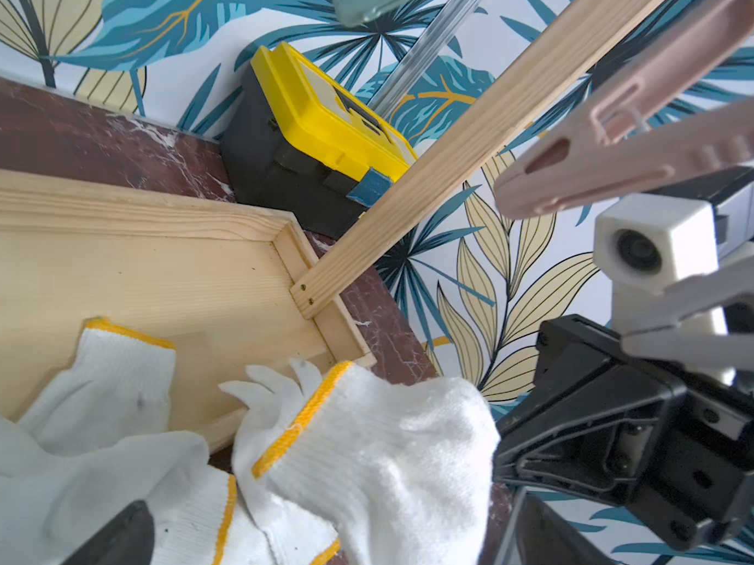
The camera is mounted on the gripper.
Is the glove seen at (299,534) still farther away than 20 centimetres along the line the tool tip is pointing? no
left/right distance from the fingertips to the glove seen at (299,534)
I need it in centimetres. left: 3.0 centimetres
